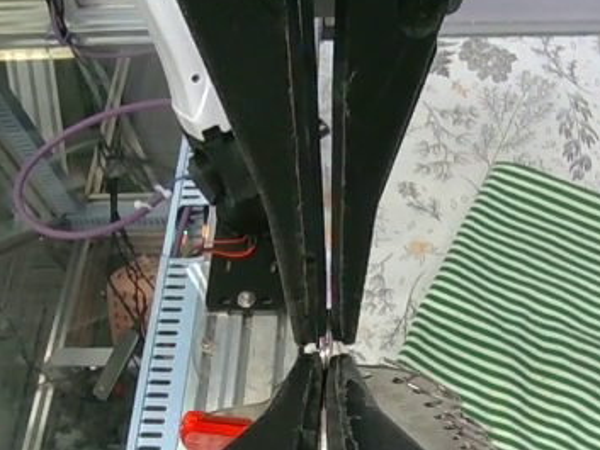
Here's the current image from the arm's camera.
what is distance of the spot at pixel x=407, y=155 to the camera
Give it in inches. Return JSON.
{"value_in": 25.3}
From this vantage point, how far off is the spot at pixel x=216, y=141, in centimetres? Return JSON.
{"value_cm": 47.6}
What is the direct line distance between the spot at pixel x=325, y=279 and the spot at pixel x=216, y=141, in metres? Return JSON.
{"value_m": 0.350}
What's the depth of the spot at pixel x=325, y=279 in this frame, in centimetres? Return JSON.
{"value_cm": 13.9}
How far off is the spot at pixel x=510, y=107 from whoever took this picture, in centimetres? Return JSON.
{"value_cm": 66.3}
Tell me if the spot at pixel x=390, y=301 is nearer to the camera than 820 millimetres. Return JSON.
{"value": true}
